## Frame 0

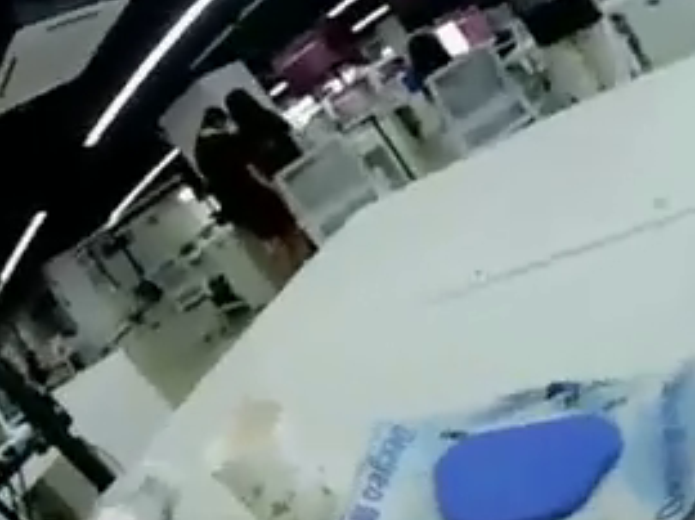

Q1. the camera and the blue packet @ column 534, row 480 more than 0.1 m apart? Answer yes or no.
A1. yes

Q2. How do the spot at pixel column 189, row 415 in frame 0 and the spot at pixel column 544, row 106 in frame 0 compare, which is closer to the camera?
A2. The spot at pixel column 189, row 415 in frame 0 sits closer.

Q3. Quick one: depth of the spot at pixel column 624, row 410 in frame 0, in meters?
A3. 0.25 m from the camera.

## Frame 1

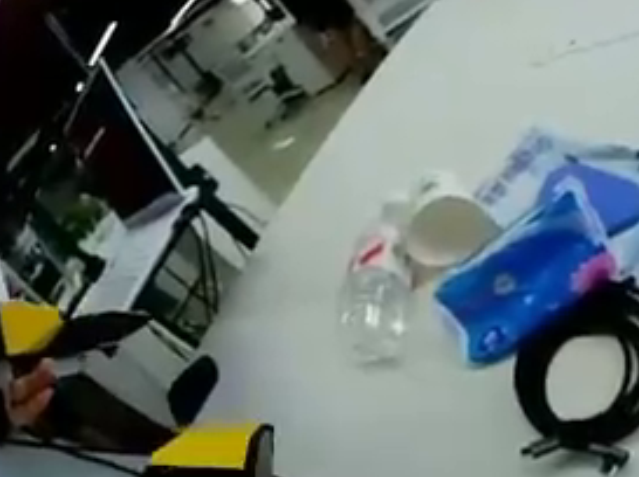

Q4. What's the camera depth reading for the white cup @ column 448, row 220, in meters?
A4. 0.42 m or so.

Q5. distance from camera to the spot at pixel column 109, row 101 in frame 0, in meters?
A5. 4.87 m or so.

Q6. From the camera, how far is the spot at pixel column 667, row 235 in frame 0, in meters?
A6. It's roughly 0.38 m from the lens.

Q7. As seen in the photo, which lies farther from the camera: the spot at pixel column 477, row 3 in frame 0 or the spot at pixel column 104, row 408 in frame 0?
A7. the spot at pixel column 477, row 3 in frame 0

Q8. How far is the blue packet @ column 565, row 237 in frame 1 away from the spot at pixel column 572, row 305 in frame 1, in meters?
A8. Roughly 0.05 m in a straight line.

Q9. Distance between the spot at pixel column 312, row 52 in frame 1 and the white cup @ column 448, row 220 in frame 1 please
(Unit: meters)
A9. Around 4.15 m, point to point.

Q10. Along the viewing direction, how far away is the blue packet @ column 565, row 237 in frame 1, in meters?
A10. 0.32 m from the camera.

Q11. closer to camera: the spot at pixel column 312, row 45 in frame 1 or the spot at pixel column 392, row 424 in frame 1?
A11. The spot at pixel column 392, row 424 in frame 1, I think.

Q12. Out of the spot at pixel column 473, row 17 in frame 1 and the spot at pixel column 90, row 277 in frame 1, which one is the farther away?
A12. The spot at pixel column 90, row 277 in frame 1 is the farther one.

